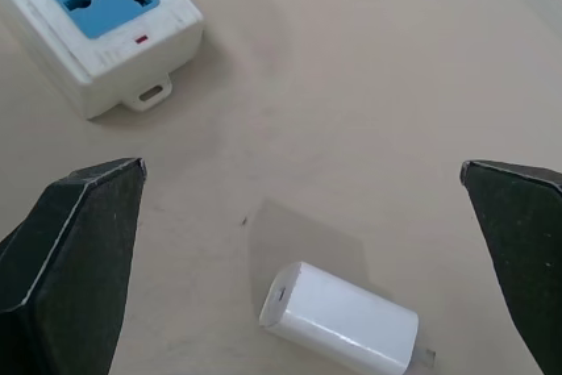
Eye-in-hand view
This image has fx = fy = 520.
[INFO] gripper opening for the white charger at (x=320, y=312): 2.5 centimeters
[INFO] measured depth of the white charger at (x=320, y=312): 17.6 centimeters
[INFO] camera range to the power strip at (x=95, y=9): 19.3 centimeters
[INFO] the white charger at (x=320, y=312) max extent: 5.4 centimeters
